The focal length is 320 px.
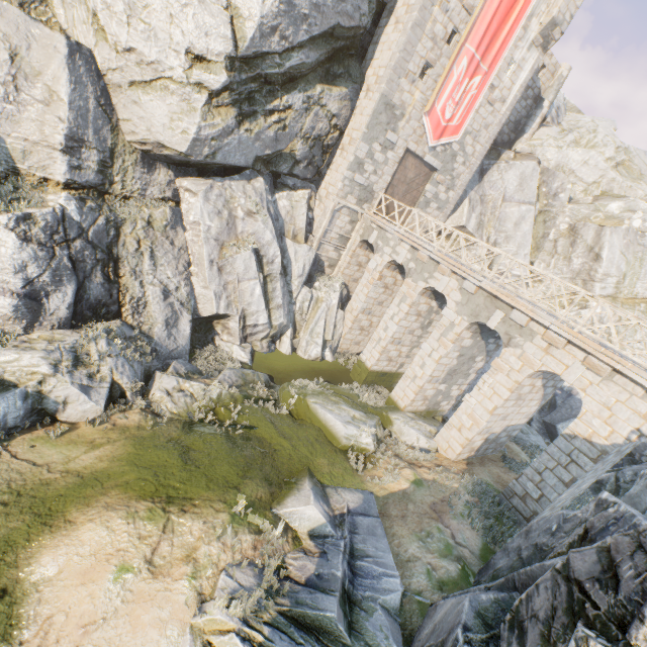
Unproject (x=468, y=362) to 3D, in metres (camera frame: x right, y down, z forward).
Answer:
(6.98, 1.87, 15.55)

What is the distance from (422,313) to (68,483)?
15.1 metres

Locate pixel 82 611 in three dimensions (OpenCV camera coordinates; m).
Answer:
(-4.42, 5.27, 5.93)

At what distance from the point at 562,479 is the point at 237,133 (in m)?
17.7

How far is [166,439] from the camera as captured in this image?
9.71 meters

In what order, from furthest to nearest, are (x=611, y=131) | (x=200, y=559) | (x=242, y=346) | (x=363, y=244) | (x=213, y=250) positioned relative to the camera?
1. (x=611, y=131)
2. (x=363, y=244)
3. (x=242, y=346)
4. (x=213, y=250)
5. (x=200, y=559)

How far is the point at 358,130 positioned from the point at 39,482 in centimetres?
1905

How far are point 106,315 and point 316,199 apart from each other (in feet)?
42.7

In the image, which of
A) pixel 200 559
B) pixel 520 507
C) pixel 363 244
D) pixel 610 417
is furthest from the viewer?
pixel 363 244

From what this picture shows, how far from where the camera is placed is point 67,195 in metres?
11.2

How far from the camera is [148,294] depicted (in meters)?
13.3

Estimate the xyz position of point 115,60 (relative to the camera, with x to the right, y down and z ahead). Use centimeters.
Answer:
(-779, -988, 1213)

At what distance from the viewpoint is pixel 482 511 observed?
35.5 ft

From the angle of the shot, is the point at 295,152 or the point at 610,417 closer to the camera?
the point at 610,417

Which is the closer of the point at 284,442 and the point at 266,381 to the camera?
the point at 284,442

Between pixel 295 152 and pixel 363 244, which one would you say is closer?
pixel 295 152

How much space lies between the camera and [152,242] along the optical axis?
534 inches

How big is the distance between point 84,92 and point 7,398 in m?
10.8

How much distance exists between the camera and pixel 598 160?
2459 cm

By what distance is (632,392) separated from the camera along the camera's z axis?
919 centimetres

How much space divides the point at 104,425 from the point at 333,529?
293 inches

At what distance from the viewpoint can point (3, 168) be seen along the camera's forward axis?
10.3 metres

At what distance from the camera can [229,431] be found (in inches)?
433
